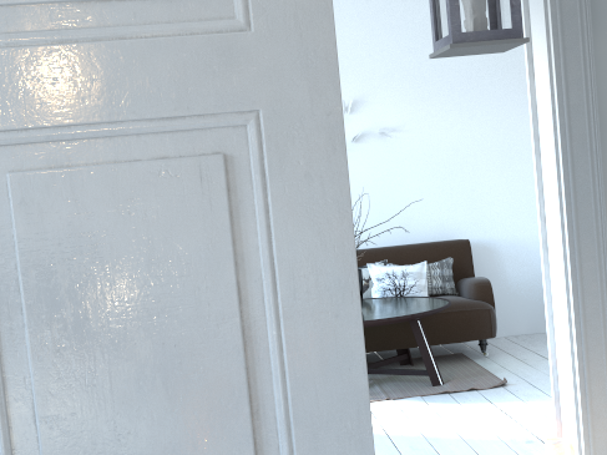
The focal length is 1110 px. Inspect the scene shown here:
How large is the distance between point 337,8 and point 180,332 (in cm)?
738

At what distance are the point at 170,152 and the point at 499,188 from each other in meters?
7.48

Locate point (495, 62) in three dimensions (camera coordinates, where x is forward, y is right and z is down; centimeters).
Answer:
(882, 152, -130)

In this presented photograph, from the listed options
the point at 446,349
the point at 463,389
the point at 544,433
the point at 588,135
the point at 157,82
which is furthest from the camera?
the point at 446,349

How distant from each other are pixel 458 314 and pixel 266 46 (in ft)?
21.1

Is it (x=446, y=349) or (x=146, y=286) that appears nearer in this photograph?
(x=146, y=286)

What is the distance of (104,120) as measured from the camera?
155 centimetres

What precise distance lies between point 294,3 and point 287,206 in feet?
0.96

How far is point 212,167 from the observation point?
1.58 meters

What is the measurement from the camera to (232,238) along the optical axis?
5.22ft

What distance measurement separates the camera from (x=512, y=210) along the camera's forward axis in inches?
349

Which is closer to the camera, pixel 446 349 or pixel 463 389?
pixel 463 389

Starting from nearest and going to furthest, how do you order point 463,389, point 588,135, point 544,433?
point 588,135, point 544,433, point 463,389

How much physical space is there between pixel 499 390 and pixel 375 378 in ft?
3.53

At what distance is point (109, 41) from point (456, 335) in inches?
257

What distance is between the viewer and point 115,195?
61.1 inches

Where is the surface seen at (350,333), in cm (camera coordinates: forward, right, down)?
(163, 7, 16)

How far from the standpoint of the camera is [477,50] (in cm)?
318

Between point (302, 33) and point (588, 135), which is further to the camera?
point (588, 135)

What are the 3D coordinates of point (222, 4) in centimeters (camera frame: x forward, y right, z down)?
(159, -12, -32)

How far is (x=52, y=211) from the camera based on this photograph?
1532 mm

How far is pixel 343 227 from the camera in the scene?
163 cm

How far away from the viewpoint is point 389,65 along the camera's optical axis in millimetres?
8750
